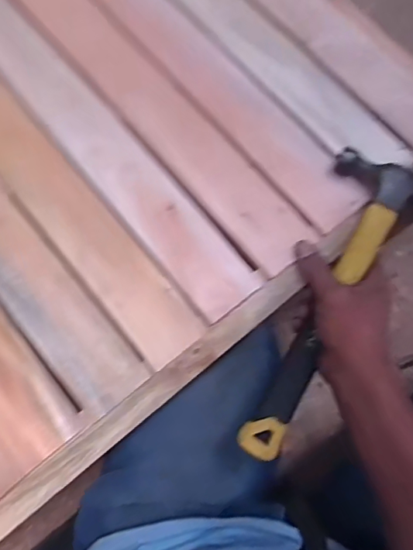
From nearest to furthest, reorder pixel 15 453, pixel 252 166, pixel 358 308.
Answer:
pixel 15 453 < pixel 358 308 < pixel 252 166

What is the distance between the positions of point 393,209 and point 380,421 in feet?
0.743

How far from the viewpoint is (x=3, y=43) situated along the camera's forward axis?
56.3cm

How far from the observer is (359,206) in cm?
56.1

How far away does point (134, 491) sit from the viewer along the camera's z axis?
52.6cm

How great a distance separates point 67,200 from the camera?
20.32 inches

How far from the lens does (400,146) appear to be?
1.943ft

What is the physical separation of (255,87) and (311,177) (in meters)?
0.131

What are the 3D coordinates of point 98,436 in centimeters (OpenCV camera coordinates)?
(-10.3, 15.2, 45.3)

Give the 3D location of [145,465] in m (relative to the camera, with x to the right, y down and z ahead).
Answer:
(-0.069, 0.209, 0.537)

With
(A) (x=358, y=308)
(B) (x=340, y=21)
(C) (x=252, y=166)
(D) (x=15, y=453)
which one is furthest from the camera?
(B) (x=340, y=21)

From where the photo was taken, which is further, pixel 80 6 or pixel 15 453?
pixel 80 6

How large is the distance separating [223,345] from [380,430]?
0.155m

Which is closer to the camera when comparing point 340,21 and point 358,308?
point 358,308

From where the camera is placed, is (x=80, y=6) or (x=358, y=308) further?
(x=80, y=6)

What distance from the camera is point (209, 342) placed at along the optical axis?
490 mm

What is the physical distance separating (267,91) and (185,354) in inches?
12.98

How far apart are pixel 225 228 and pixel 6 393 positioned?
27.6 centimetres

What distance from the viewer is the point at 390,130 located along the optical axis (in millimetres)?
601

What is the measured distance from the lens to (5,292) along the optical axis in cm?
47.5

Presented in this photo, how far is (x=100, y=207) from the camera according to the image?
1.698ft

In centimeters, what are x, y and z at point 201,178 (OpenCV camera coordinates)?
(-0.8, -10.5, 53.7)

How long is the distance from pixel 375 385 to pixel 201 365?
15.7 cm
